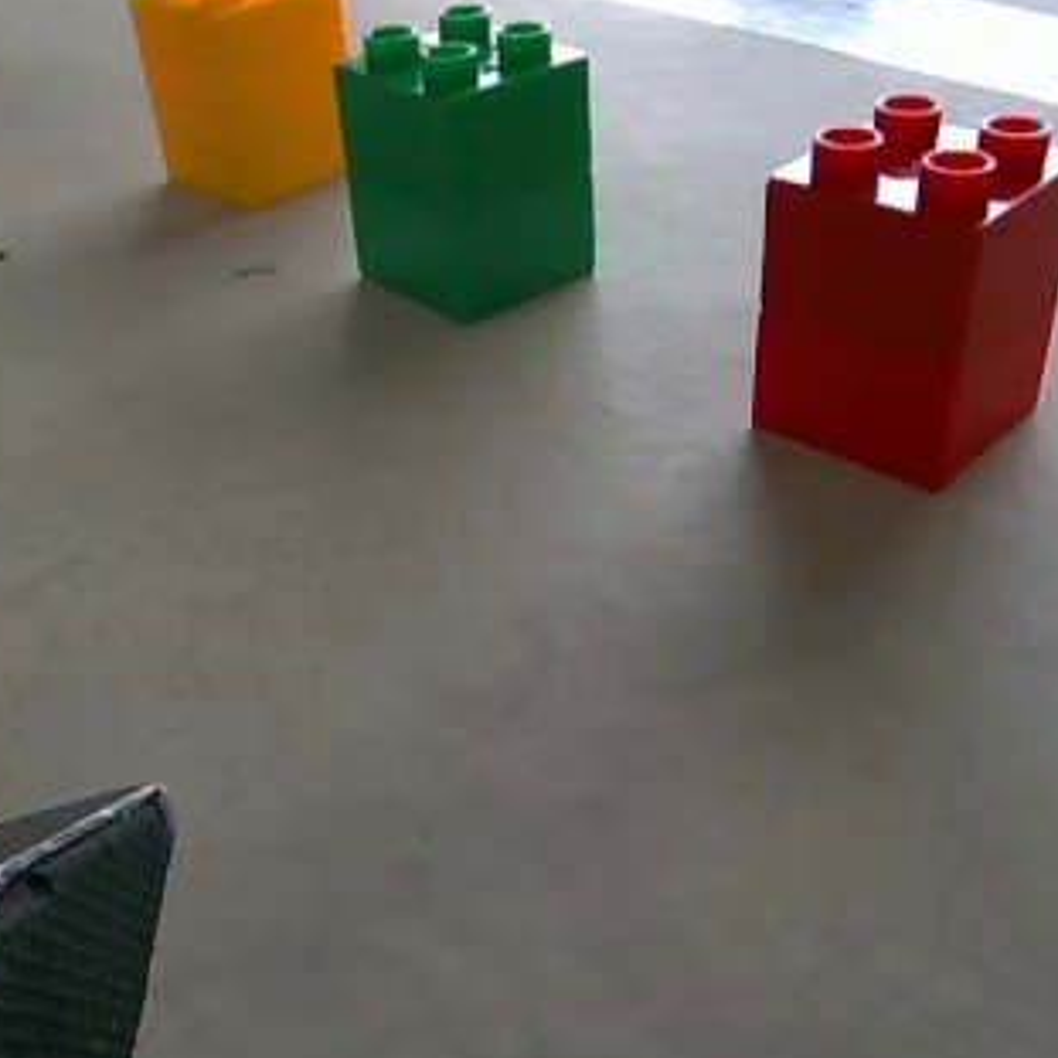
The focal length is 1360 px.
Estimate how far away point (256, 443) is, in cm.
21.1
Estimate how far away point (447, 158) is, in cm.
22.0
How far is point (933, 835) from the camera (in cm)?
14.2
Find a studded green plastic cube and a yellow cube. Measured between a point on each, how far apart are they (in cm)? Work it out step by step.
Studded green plastic cube: pixel (467, 127), depth ≈ 21.8 cm
Yellow cube: pixel (243, 35), depth ≈ 26.4 cm
Difference across the image ≈ 5.9 cm
Depth difference = 26.4 - 21.8 = 4.6 cm
Distance = sqrt(difference across the image^2 + depth difference^2) = sqrt(5.9^2 + 4.6^2) = 7.5 cm
